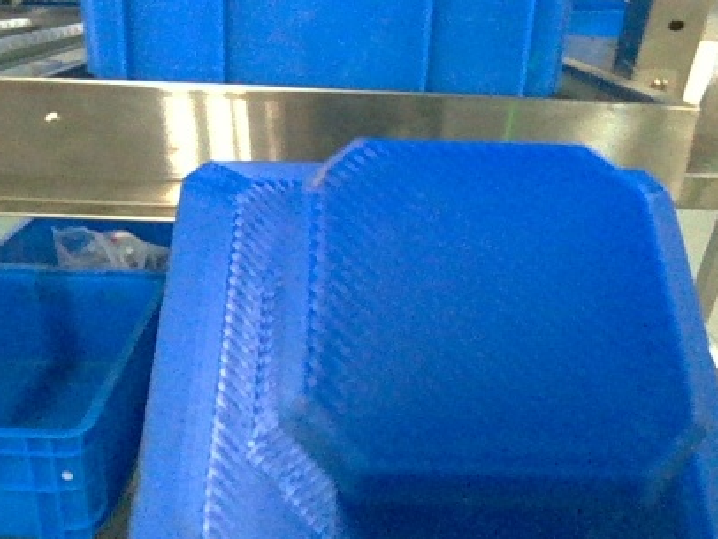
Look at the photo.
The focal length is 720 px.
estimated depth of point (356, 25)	47 centimetres
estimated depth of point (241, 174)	8 centimetres
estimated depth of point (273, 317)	7 centimetres
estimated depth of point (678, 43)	60 centimetres
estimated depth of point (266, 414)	7 centimetres
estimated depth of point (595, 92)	57 centimetres
